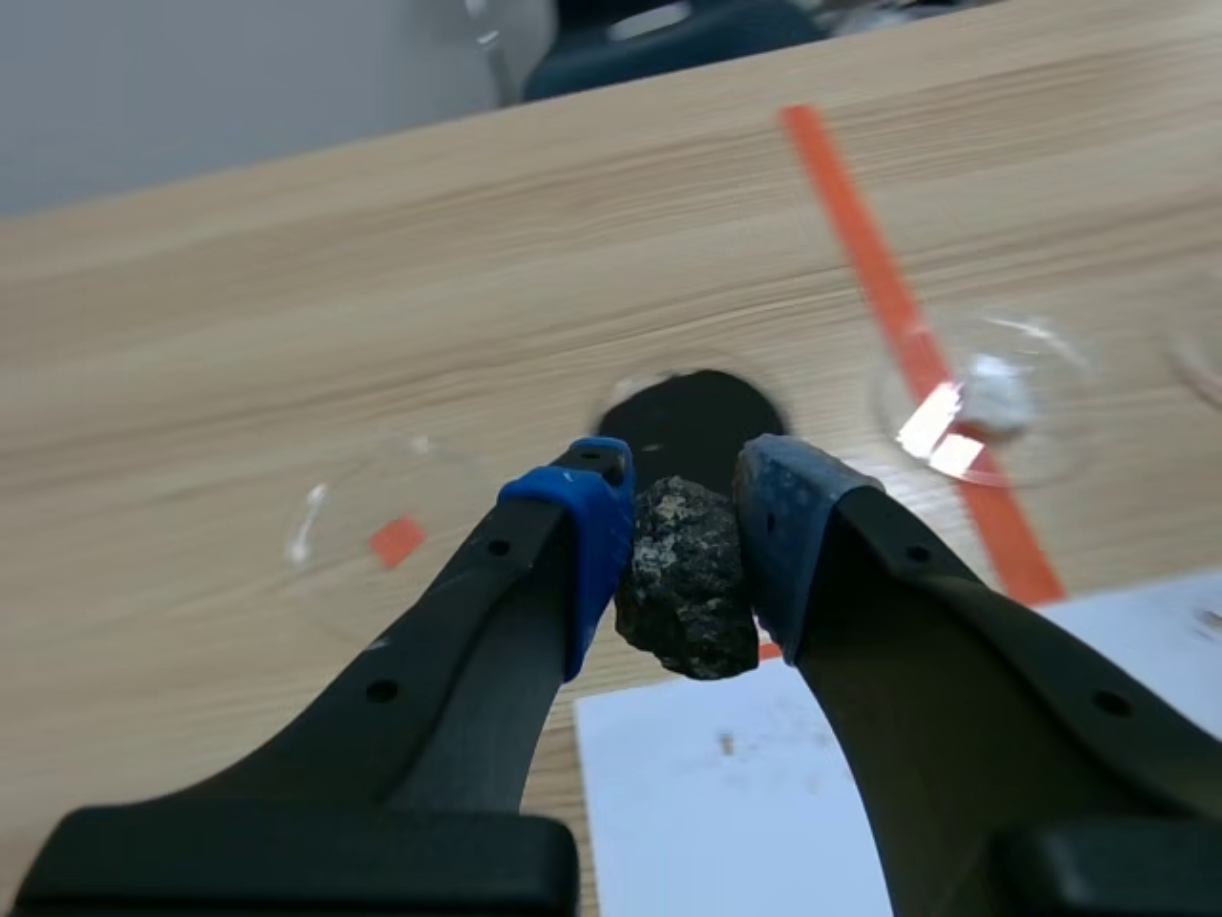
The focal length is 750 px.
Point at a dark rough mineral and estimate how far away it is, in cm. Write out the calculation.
Position in the image: (680, 597)
Opposite edges: (618, 592), (742, 569)
Apparent size = sqrt((742 - 618)^2 + (592 - 569)^2) = 126 px
True size: about 2.4 cm
Distance from the camera = focal length * true size / apparent size = 750 * 2.4 / 126 = 14.3 cm
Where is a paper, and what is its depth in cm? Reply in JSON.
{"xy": [722, 803], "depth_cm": 24.6}
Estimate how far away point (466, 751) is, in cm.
8.2
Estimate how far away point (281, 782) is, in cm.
6.6
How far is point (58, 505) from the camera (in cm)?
34.9
